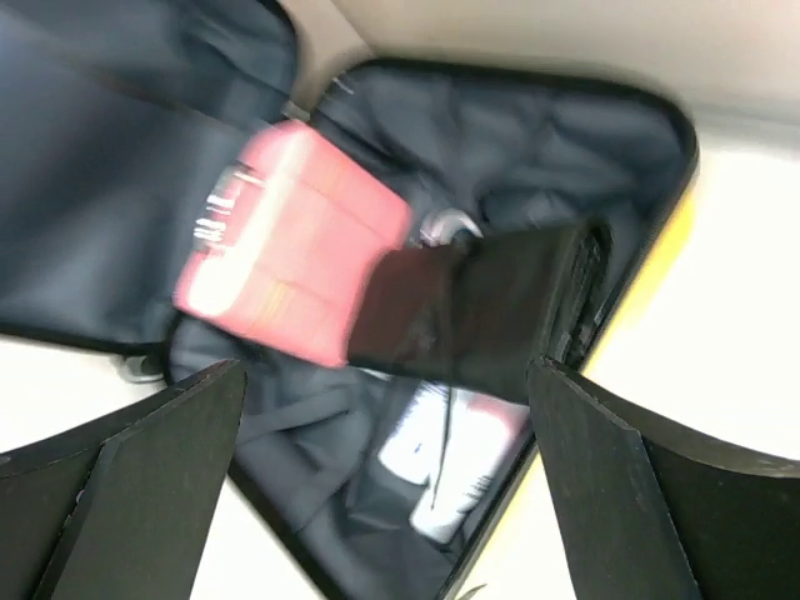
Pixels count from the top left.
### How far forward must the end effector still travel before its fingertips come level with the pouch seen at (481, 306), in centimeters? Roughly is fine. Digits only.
13

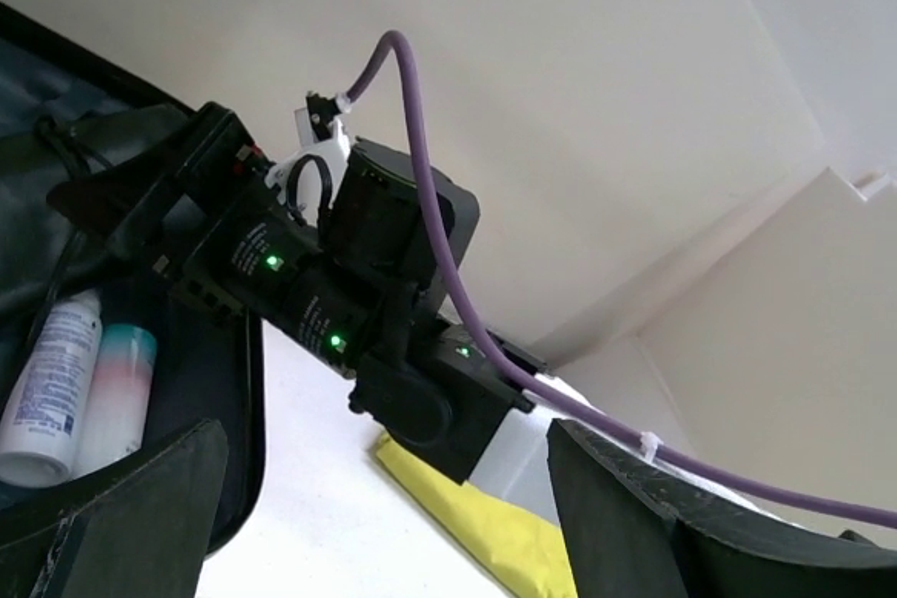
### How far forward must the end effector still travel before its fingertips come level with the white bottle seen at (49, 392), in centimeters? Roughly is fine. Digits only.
14

